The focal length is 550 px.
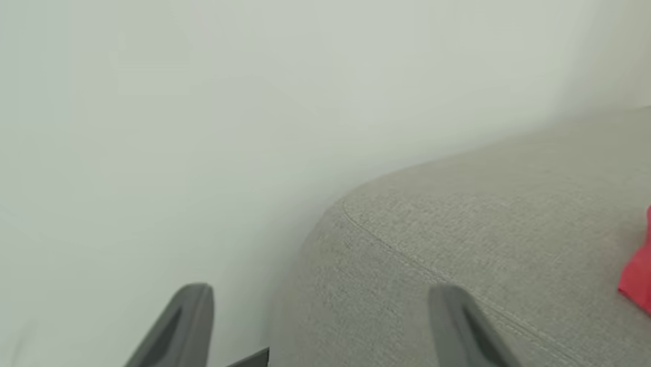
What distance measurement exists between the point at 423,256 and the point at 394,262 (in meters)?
0.023

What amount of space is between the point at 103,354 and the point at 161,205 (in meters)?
0.158

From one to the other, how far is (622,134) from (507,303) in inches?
16.45

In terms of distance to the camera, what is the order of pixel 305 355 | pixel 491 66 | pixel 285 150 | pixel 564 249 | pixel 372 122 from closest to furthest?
pixel 564 249 → pixel 305 355 → pixel 285 150 → pixel 372 122 → pixel 491 66

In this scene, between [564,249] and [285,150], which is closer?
[564,249]

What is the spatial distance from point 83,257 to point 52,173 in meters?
0.082

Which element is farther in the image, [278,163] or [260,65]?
[278,163]

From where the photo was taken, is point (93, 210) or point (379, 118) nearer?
point (93, 210)

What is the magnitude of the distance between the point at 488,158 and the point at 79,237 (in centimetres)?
38.6

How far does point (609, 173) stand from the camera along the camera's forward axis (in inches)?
20.82

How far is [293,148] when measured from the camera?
1.837ft

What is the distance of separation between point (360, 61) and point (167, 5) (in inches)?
8.63

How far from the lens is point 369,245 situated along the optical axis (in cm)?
43.4

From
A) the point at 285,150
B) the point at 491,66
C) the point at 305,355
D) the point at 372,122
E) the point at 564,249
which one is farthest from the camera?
the point at 491,66

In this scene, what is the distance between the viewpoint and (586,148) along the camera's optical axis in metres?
0.596

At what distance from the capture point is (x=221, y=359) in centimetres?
63.2

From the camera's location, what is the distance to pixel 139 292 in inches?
19.94

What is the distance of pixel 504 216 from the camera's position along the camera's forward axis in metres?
0.431

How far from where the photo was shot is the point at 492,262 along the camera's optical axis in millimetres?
389

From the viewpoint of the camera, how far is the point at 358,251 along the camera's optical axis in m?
0.439

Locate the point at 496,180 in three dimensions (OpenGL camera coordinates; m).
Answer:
(0.155, 0.003, -0.495)

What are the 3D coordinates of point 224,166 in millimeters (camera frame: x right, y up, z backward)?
(-91, 15, -508)

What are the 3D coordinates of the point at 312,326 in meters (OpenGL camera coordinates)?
(-0.010, -0.123, -0.465)
